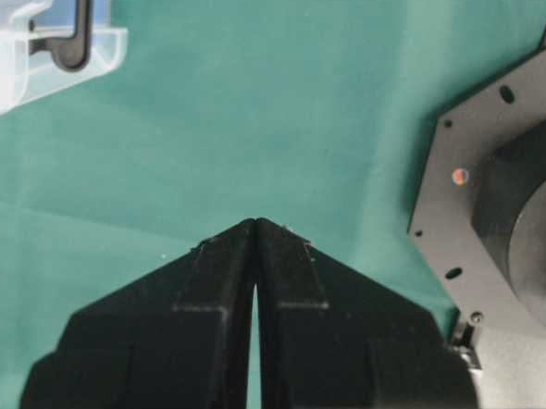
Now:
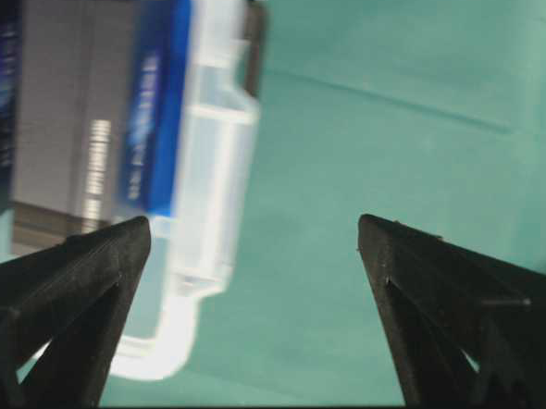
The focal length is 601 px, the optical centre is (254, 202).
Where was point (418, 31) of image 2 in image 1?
out of view
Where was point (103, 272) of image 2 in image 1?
on the gripper
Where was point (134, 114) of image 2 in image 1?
out of view
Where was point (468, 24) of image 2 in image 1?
out of view
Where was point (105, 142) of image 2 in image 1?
out of view
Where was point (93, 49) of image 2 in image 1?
out of view
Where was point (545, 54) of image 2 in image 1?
out of view
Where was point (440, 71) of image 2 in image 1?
out of view
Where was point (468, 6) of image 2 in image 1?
out of view
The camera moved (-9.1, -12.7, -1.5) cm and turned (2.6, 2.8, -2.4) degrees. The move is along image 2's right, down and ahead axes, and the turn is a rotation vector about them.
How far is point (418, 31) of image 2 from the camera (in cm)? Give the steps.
Match in image 1: out of view, so can't triangulate
Estimated depth ≈ 36.0 cm
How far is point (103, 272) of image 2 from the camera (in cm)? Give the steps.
Match in image 1: it moves with the camera, so can't triangulate
Estimated depth ≈ 13.0 cm
